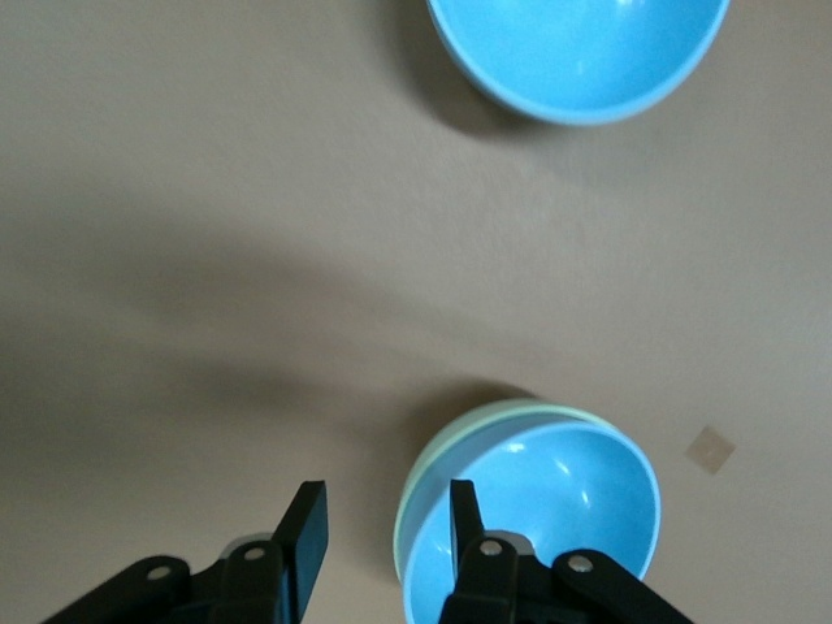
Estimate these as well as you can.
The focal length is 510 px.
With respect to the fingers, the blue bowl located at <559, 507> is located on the right.
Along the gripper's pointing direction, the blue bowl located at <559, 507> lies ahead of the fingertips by 11.5 cm.
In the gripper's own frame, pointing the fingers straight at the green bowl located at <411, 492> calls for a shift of 0.6 cm right and 2.7 cm down.
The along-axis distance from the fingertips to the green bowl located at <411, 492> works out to 7.3 cm.
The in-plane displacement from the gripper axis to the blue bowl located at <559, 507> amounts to 8.9 cm right and 5.6 cm down.
